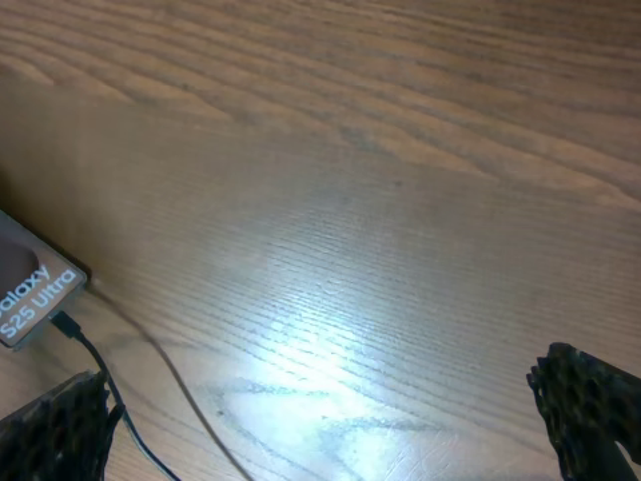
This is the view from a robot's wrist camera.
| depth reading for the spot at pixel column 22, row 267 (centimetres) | 35 |
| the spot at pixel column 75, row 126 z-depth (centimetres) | 34 |
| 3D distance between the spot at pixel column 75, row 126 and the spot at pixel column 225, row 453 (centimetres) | 30 |
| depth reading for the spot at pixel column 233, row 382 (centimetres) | 35 |
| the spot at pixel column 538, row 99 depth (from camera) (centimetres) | 27 |
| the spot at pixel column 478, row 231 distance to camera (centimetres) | 29 |
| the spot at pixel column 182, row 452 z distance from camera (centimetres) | 37 |
